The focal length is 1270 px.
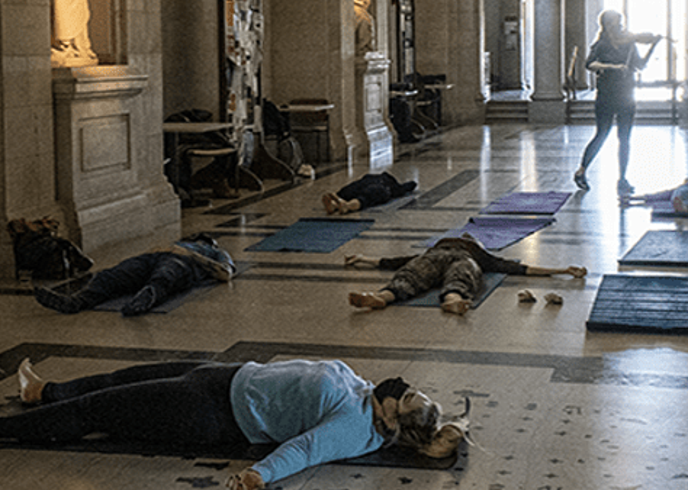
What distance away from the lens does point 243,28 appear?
1403cm

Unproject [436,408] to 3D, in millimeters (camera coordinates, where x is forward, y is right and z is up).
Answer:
(4638, 332, -589)

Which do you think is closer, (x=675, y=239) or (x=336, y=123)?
(x=675, y=239)

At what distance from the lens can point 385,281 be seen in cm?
839

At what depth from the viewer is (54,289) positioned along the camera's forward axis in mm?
8234

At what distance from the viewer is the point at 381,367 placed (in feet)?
20.0

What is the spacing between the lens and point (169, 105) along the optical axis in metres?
13.7

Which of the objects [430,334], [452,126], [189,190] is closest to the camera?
[430,334]

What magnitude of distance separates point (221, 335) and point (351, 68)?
36.1ft

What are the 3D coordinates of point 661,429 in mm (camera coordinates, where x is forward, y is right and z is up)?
(5018, 1229, -717)

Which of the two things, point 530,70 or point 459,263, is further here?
point 530,70

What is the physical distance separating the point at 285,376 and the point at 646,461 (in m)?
1.33

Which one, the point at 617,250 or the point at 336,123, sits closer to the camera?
the point at 617,250

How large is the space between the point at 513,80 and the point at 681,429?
30.5m

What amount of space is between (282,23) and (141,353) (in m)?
10.9

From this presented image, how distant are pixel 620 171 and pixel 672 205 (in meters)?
1.52

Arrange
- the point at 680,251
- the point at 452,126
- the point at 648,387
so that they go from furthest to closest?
the point at 452,126 → the point at 680,251 → the point at 648,387

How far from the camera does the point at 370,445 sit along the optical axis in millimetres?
4674

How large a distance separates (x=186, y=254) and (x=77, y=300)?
0.86 m

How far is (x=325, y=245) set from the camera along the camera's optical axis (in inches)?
386

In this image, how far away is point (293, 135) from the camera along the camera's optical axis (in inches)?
659

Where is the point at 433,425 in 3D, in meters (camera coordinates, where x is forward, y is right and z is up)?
(4.63, 0.32, -0.65)

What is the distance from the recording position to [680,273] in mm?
8524
